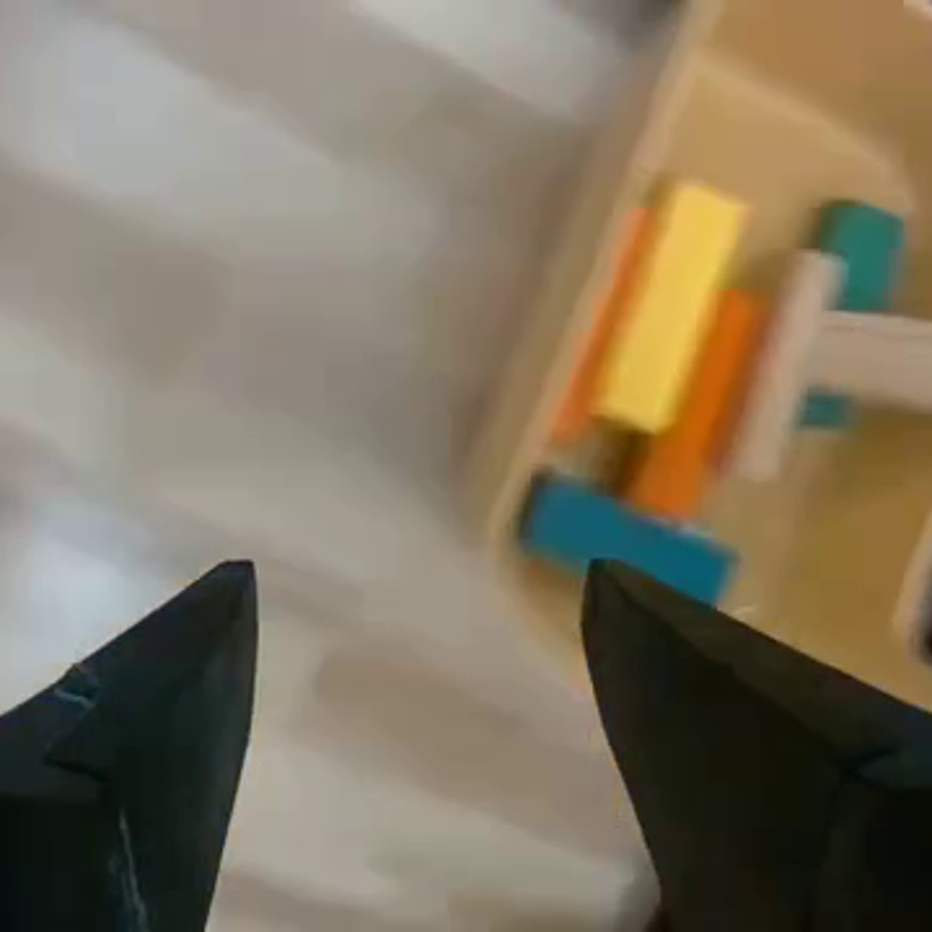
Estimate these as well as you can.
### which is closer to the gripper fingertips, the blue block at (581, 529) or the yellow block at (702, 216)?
blue block

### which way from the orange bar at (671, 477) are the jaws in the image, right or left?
left

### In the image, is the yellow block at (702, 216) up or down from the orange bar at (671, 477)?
up

